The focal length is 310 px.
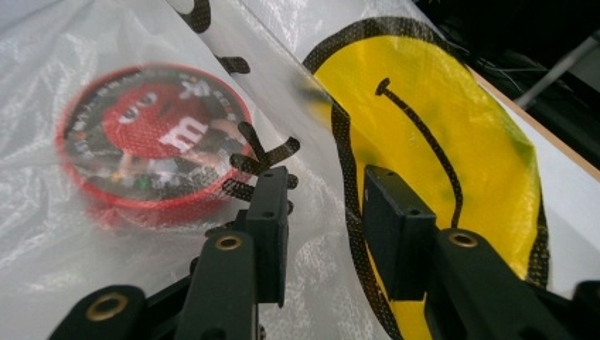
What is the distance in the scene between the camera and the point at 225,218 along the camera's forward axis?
173 mm

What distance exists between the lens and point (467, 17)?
1.593 m

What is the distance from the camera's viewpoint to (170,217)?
0.164 meters

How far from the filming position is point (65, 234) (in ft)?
0.499

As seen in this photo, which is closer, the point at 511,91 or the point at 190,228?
the point at 190,228

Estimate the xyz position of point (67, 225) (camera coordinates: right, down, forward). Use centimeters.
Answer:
(-11.7, 2.8, 15.4)

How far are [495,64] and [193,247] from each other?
186.3 cm

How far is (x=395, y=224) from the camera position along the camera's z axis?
7.7 centimetres

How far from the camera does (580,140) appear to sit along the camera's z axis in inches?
55.82

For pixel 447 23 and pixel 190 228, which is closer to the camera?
pixel 190 228

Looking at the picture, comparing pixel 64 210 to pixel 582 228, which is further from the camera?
pixel 582 228

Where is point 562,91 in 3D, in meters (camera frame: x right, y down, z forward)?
(1.335, -0.397, 1.550)

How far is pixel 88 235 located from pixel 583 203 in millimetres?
347

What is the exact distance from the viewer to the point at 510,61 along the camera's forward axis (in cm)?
161.9

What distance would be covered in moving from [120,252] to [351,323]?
4.78 inches

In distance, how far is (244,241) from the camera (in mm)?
71

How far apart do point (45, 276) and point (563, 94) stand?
6.893 feet

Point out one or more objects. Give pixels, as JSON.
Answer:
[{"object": "tin", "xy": [152, 142]}, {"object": "smiley", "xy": [440, 119]}]
